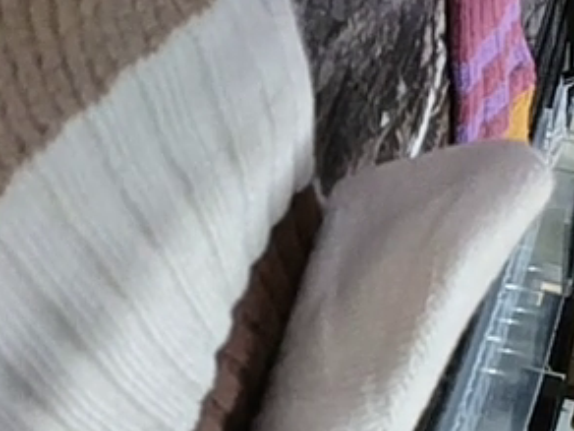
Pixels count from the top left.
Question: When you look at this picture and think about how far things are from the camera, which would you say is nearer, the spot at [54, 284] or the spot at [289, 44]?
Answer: The spot at [54, 284].

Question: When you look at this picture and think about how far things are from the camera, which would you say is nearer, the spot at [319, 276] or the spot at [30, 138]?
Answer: The spot at [30, 138].

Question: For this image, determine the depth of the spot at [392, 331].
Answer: ~9 cm.

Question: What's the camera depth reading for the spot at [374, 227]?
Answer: ~9 cm.

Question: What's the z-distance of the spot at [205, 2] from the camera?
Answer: ~8 cm.

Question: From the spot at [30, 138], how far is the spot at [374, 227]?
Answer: ~5 cm.

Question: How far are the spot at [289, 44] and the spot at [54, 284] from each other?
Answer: ~5 cm.

